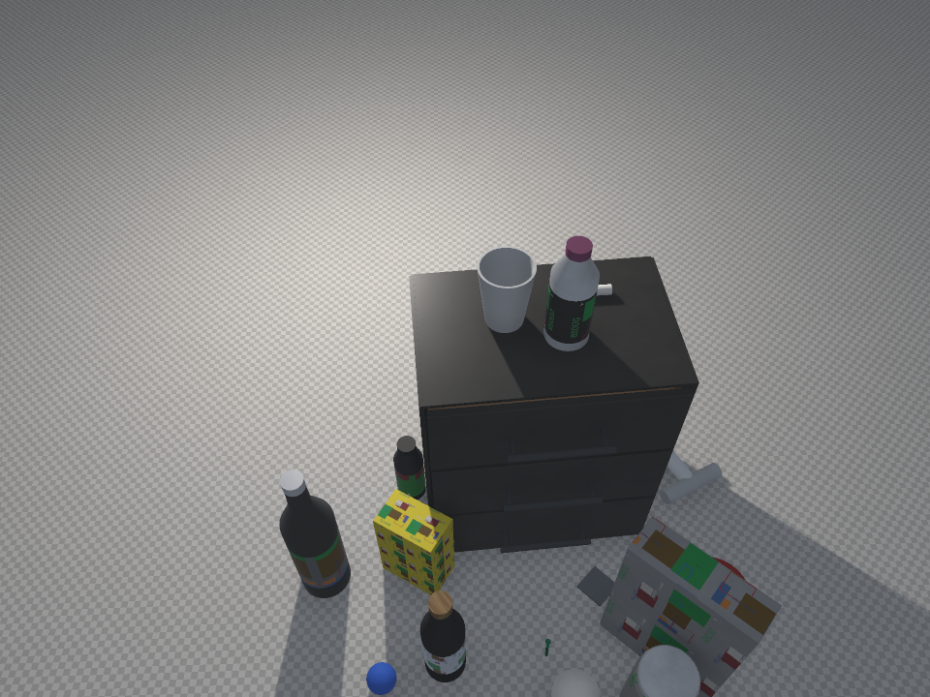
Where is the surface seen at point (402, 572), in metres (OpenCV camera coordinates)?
(-0.096, 0.345, 1.178)

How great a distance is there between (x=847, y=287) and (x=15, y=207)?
1849 millimetres

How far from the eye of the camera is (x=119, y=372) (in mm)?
1464

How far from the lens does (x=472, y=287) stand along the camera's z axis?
3.422 feet

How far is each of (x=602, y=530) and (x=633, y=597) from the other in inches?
7.74

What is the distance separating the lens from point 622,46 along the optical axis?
2191 millimetres

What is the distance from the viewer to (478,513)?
1129 millimetres

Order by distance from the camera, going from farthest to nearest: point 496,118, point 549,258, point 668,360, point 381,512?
point 496,118
point 549,258
point 381,512
point 668,360

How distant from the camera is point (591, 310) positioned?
928 millimetres

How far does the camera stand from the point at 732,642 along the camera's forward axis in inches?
35.87

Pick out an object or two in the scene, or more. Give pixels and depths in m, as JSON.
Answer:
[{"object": "bottle", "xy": [409, 468], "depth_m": 1.207}]

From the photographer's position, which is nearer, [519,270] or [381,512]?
[519,270]

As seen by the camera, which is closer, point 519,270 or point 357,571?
point 519,270

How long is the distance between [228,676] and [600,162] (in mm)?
1368

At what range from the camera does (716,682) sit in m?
1.007

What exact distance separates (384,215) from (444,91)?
1.687ft

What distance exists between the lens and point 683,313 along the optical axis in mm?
1549

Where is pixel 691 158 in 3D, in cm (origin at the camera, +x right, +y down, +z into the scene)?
(55.1, -46.4, 186.6)
